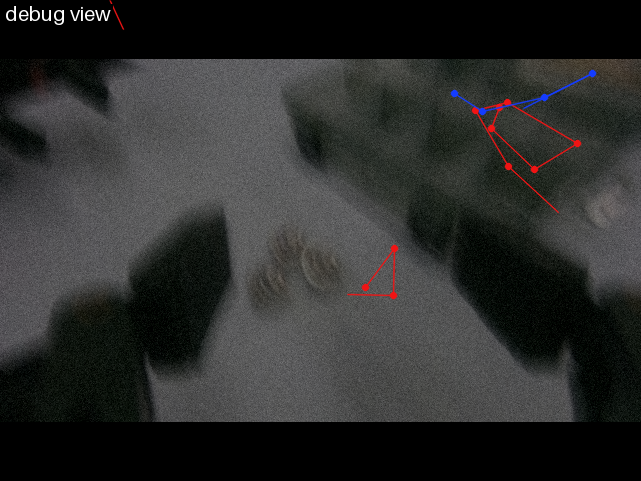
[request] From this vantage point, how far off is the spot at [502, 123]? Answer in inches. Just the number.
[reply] 10.5
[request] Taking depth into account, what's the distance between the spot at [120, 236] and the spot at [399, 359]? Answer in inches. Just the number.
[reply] 8.0
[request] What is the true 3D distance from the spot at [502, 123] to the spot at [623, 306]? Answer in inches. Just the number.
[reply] 9.7
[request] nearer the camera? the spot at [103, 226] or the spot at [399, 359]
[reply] spot at [399, 359]
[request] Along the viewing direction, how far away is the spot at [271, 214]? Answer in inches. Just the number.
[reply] 9.0
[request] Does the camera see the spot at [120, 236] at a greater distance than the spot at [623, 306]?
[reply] Yes.
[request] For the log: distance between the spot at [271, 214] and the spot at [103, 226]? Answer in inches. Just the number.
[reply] 4.9
